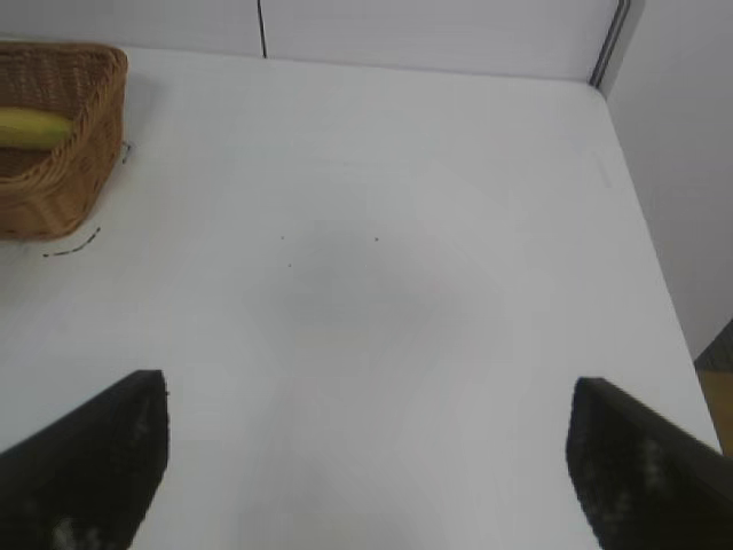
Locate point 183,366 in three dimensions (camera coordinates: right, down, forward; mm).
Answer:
(-132, 73, 417)

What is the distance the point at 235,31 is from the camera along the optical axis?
0.714 meters

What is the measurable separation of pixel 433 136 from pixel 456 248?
6.97 inches

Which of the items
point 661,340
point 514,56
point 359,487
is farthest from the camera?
point 514,56

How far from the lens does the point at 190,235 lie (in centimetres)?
51.7

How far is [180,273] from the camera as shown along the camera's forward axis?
0.483 metres

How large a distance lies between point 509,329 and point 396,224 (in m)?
0.146

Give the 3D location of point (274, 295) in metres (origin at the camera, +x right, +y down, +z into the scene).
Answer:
(-0.076, 0.026, 0.467)

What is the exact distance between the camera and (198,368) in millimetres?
416

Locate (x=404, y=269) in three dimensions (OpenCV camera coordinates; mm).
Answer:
(29, 6, 489)

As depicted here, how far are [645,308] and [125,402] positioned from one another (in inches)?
17.34

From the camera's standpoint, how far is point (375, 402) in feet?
1.303

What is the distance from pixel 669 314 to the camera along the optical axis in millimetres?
456

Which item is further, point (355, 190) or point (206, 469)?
point (355, 190)

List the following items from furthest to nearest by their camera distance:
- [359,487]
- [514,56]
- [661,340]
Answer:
[514,56] → [661,340] → [359,487]

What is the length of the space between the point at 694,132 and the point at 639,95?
83 mm

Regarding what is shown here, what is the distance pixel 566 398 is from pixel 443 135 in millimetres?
333

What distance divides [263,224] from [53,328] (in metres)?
0.185

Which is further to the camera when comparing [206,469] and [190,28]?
[190,28]

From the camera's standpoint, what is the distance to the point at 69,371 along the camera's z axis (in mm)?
413

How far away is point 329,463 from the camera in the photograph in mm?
366

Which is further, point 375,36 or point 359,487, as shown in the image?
point 375,36

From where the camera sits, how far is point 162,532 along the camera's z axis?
336 millimetres
